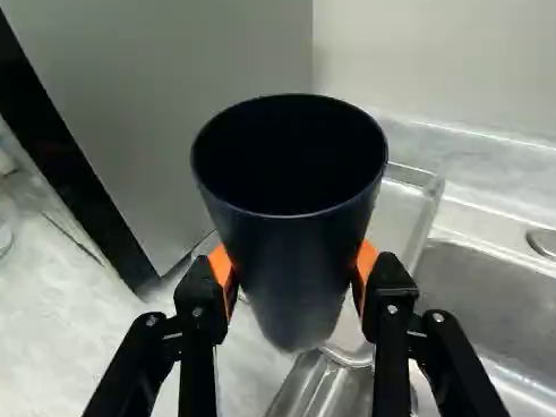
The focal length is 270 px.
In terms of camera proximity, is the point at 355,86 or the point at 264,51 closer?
the point at 264,51

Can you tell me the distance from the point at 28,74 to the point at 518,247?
47.6 cm

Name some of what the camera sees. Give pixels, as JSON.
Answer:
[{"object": "clear tray", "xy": [418, 183]}, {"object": "dark navy cup", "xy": [293, 264]}]

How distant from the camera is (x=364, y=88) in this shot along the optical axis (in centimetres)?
42.7

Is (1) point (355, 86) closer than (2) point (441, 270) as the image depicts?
No

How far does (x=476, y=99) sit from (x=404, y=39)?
0.430ft

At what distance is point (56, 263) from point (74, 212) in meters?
0.20

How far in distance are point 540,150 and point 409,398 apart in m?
0.40

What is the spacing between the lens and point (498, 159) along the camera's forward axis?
1.153 ft

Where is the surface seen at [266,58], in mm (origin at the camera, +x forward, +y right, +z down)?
(298, -13, -173)

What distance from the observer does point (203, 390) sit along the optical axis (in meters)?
0.10

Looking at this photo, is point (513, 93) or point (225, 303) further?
point (513, 93)

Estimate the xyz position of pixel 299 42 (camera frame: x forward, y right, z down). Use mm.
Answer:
(334, 28, -216)

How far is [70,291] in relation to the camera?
320mm

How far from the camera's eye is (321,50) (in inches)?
17.00

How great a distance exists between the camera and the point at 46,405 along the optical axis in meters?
0.24

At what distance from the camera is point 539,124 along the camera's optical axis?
32.2 cm

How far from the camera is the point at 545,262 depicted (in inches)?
11.30
